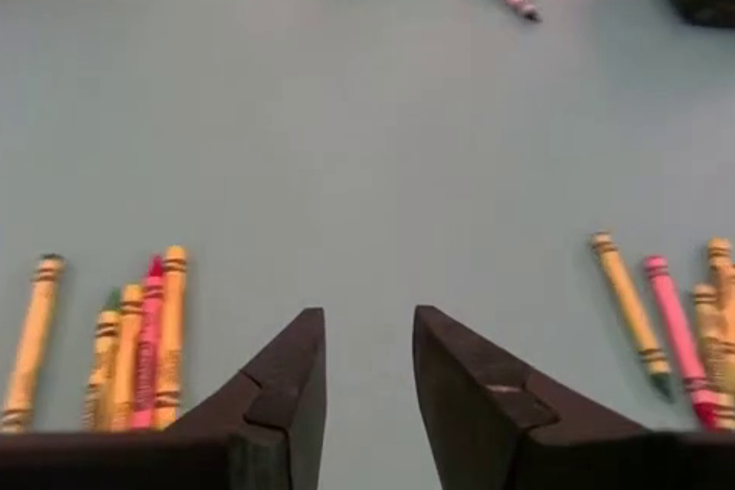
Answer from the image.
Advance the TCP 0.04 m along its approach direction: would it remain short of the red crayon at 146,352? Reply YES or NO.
YES
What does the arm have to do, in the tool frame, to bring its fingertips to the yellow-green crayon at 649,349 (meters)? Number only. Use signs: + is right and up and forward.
(+0.148, -0.072, +0.115)
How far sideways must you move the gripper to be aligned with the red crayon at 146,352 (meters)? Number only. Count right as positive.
-0.083
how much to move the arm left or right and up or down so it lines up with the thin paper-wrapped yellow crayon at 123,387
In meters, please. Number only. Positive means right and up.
(-0.089, -0.062)
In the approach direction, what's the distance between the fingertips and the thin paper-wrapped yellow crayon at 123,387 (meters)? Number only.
0.070
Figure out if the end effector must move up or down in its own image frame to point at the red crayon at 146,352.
down
